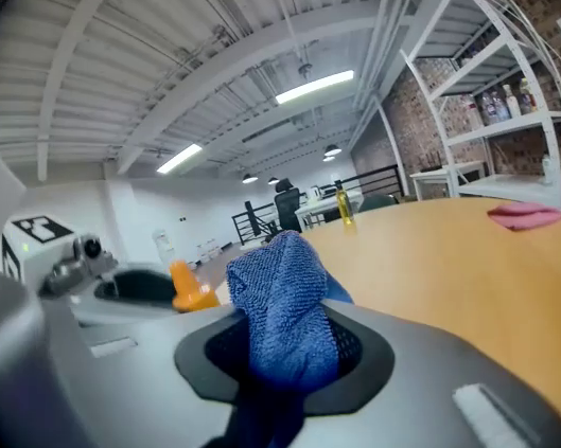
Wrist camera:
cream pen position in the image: Not in this picture.
dist the surface at (367, 278) to the surface at (383, 264): 57 mm.
cloth visible: Yes.
the surface at (182, 307) observed depth: 93 mm.
